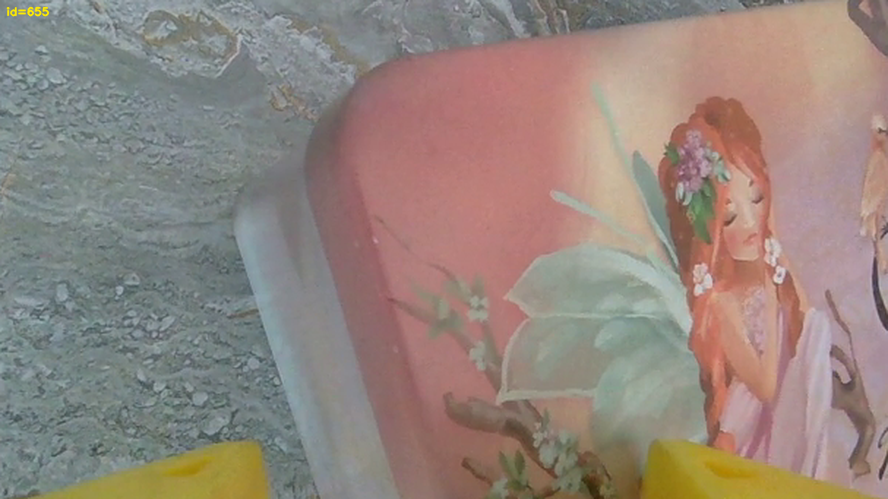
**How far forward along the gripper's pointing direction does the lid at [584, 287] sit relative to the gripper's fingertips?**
~0.3 in.

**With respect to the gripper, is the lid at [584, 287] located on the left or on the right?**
Right.

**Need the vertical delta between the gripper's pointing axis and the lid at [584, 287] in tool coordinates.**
1.2 in up.

